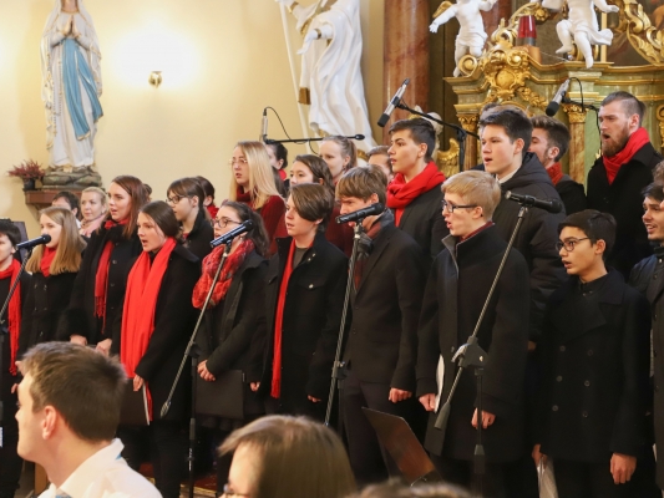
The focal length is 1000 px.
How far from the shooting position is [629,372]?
11.9 feet

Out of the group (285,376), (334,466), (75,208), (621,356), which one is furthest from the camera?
(75,208)

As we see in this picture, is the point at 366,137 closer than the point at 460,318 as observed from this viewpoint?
No

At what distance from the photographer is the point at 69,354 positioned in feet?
8.61

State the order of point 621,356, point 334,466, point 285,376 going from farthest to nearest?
point 285,376
point 621,356
point 334,466

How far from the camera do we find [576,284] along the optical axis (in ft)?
12.6

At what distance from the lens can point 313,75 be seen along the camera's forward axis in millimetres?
10293

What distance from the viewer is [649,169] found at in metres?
4.71

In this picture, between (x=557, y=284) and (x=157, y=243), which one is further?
(x=157, y=243)

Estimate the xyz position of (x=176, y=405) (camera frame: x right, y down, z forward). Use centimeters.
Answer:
(-79, 79, 508)

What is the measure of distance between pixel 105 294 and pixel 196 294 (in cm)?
74

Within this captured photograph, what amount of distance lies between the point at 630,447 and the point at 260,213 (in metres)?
2.67

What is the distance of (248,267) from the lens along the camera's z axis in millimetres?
4991

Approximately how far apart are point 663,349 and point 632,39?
449 centimetres

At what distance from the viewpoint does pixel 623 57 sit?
8.56 metres

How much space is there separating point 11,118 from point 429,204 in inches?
326

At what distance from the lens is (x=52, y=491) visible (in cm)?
253

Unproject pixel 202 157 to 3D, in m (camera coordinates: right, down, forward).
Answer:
(-1.52, -1.08, 11.80)

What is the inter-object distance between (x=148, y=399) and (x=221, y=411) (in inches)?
18.2

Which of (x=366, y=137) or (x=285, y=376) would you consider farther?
(x=366, y=137)

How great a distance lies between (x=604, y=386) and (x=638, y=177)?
143 cm

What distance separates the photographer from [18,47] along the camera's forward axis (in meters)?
11.7

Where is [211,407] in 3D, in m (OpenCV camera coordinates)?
(-0.59, 0.78, 4.90)
